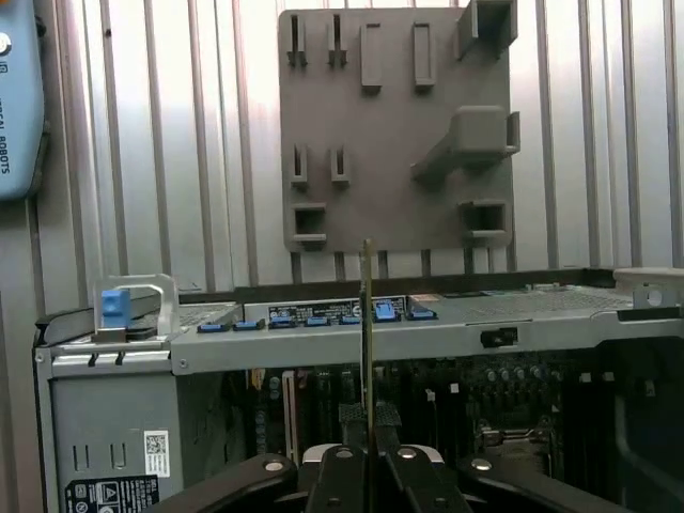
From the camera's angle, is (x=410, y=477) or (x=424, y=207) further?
(x=424, y=207)

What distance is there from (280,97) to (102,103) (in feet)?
0.537

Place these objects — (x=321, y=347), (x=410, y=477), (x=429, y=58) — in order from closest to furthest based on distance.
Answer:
(x=410, y=477)
(x=321, y=347)
(x=429, y=58)

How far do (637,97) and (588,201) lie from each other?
0.107 meters

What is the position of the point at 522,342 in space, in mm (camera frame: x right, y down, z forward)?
(96, 42, 223)

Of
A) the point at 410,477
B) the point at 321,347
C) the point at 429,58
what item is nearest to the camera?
the point at 410,477

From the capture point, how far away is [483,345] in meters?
0.222

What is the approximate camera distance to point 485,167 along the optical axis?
1.254 feet

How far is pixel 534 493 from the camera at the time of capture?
9.6 cm

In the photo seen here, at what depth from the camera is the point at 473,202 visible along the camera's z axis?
34.7cm

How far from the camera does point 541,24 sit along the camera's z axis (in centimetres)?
38.8

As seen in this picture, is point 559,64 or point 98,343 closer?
point 98,343

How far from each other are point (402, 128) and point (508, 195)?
11.3 cm

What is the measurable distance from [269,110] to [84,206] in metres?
0.191

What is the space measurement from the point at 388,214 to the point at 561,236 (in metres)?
0.164

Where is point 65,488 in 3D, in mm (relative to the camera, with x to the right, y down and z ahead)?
(-147, 122, 225)

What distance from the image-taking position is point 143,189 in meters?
0.385

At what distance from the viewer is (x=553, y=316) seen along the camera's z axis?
0.750 feet

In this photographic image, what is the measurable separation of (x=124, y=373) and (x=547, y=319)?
226mm

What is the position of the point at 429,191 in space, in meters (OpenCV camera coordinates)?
(0.080, -0.064, 0.382)

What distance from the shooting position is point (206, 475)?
0.268m

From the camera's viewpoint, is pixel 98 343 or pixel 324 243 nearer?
pixel 98 343

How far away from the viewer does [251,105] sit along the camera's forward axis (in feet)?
1.262
